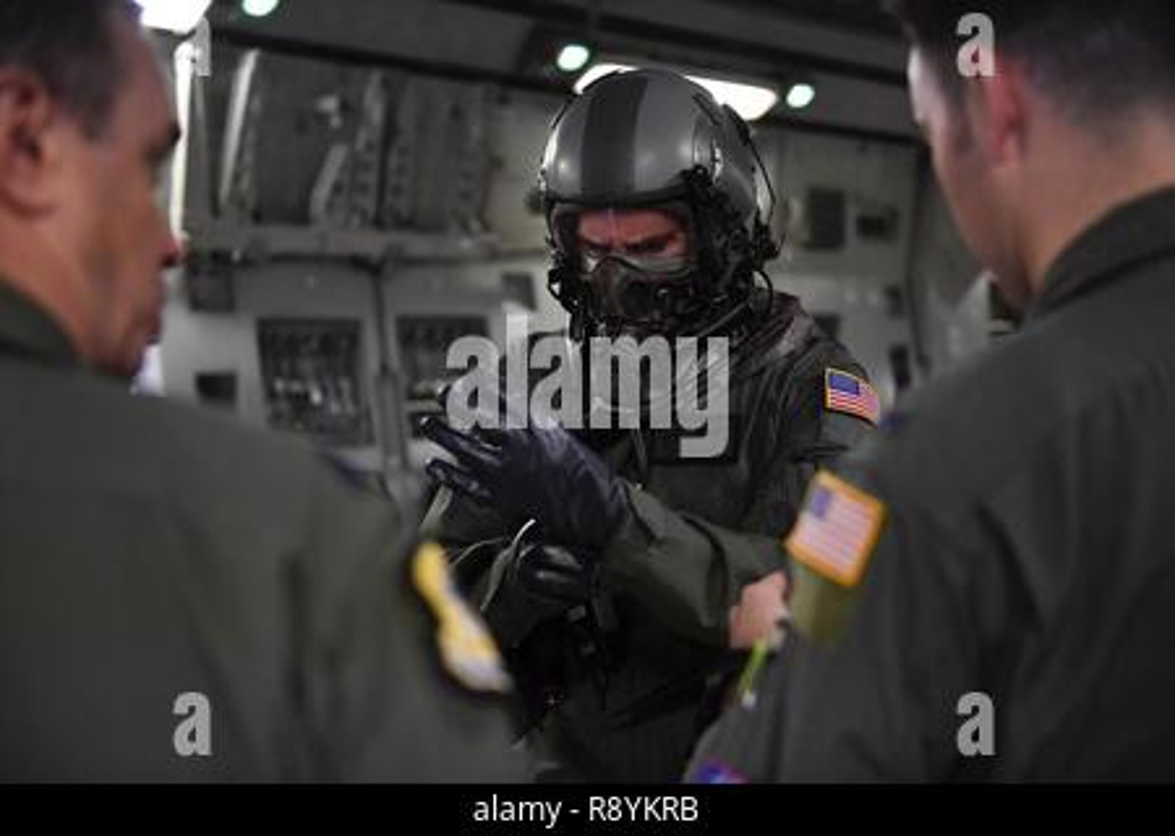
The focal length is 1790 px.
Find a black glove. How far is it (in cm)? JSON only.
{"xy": [533, 479], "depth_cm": 196.2}
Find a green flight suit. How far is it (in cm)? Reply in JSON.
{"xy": [672, 562], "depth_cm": 195.1}
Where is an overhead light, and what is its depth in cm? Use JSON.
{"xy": [716, 87], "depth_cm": 410.5}
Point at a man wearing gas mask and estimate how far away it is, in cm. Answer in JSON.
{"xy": [630, 495], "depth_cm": 198.1}
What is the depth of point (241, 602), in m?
1.27
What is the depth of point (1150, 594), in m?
1.34
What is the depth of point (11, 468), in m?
1.25
